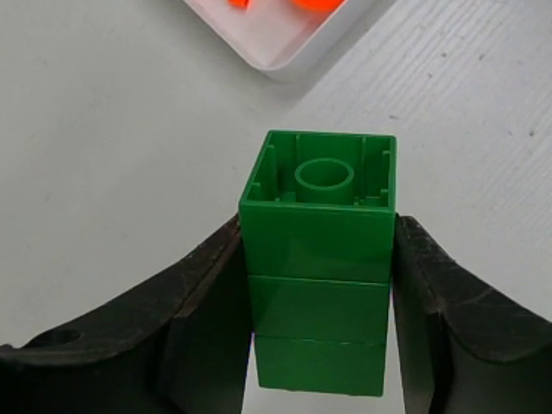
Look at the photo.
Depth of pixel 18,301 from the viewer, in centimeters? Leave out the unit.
36.7
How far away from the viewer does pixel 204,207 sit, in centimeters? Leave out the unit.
33.7
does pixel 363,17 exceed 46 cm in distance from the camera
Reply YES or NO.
NO
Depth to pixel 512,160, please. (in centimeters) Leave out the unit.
29.5
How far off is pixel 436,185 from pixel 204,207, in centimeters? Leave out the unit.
13.0
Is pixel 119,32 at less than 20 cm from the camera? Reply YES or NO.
NO
